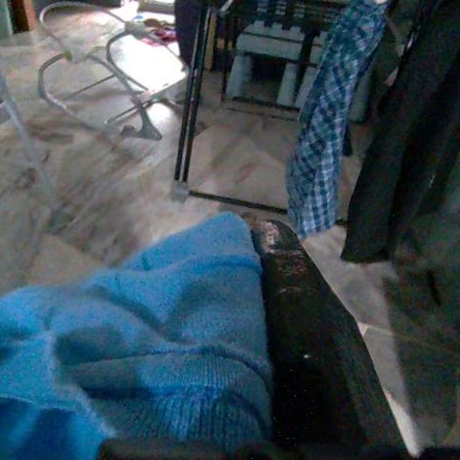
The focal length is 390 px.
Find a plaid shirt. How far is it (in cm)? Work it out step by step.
Location: (327, 115)
Edges: (302, 108), (349, 120)
Apparent span = sqrt((349 - 302)^2 + (120 - 108)^2) = 49 px
Actual span: about 9.1 cm
Depth = focal length * actual span / apparent span = 390 * 9.1 / 49 = 72.4 cm
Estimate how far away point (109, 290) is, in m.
0.083
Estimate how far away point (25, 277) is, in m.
0.988
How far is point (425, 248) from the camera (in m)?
1.106
